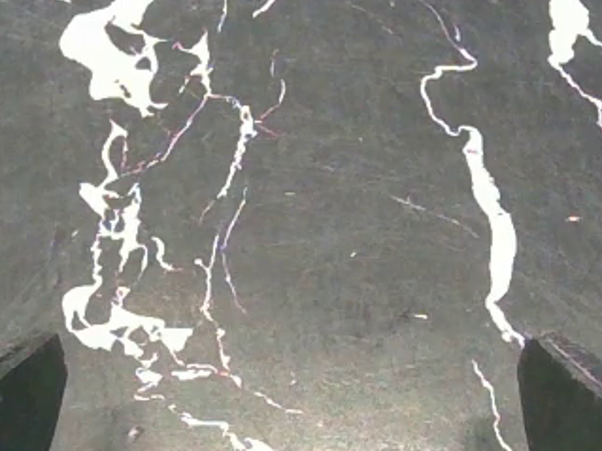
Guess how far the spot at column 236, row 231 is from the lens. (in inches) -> 7.9 in.
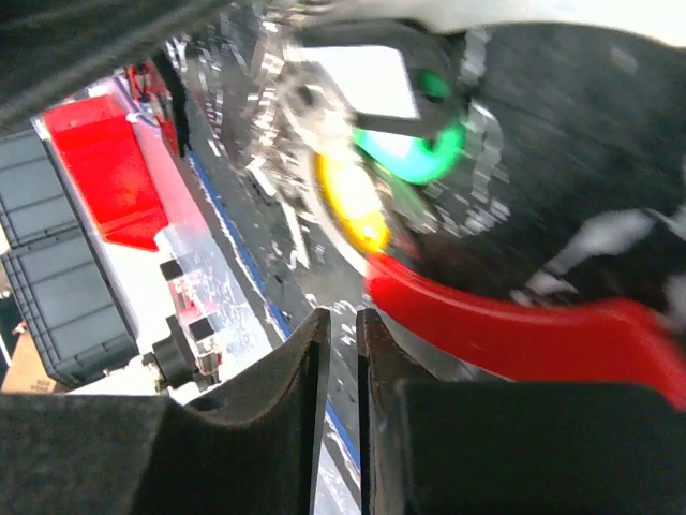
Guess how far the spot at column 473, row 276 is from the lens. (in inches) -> 4.1 in.
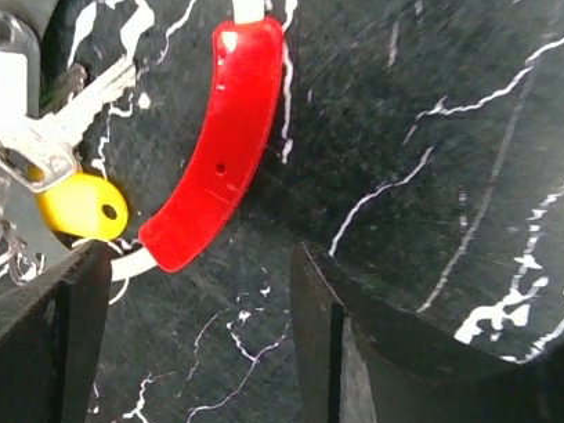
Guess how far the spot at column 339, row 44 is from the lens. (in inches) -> 5.6 in.
